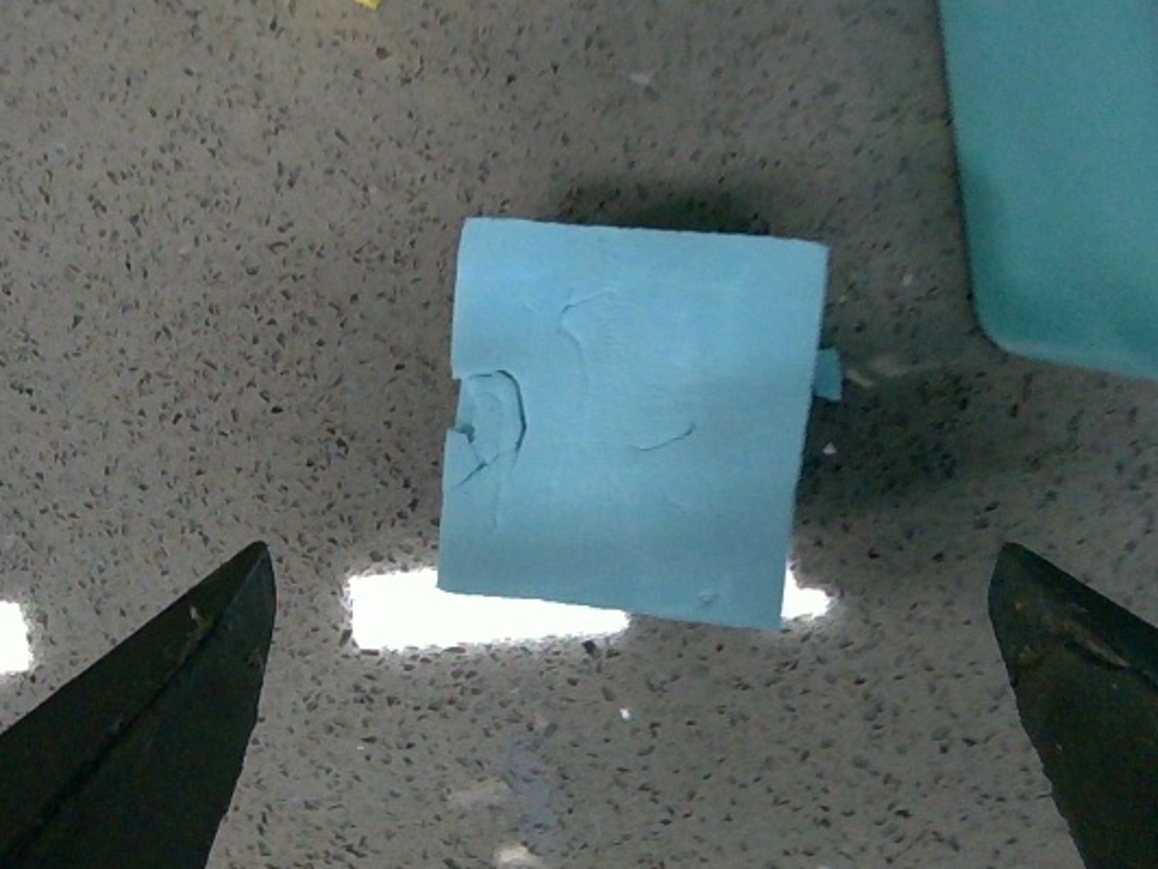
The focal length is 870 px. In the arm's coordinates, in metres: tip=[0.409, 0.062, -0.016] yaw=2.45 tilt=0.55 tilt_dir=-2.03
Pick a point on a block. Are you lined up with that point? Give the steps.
Block: pixel (634, 366)
Going straight down, the gripper lands at: (626, 520)
Error right in the picture: about 0.001 m
Error up in the picture: about 0.024 m
Picture right, in the arm's axes = (cos(yaw), sin(yaw)) = (cos(2.45), sin(2.45)) = (-0.770, 0.638)
Picture up, in the arm's axes = (-sin(yaw), cos(yaw)) = (-0.638, -0.770)
Move = error right * picture right + error up * picture up = 0.001 * (-0.770, 0.638) + 0.024 * (-0.638, -0.770) = (-0.016, -0.018) m
New position = tip + move = (0.409, 0.062) + (-0.016, -0.018) = (0.393, 0.044) m
Length of the move = sqrt((-0.016)^2 + (-0.018)^2) = 0.024 m
Lined up (within 0.02 m)? 0.024 >= 0.02, so no
